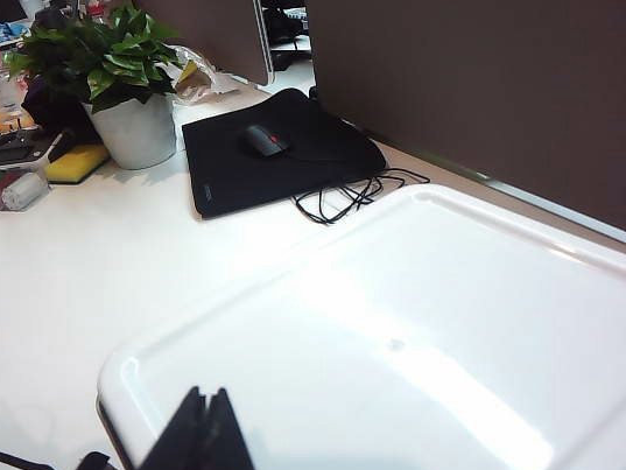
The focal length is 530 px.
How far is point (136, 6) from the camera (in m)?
1.769
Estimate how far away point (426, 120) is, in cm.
74.2
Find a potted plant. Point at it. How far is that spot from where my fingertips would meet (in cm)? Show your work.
Where the fingertips would meet: at (210, 410), depth ≈ 9.6 cm
Potted plant: at (108, 64), depth ≈ 80.4 cm
Forward = object depth - fingertip depth = 80.4 - 9.6 = 70.8 cm
Right of the fingertips ≈ -21.9 cm
Down from the fingertips ≈ -24.7 cm
Total distance = √(forward² + right² + down²) = √(70.8² + (-21.9)² + (-24.7)²) = 78.1 cm
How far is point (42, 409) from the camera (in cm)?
50.7
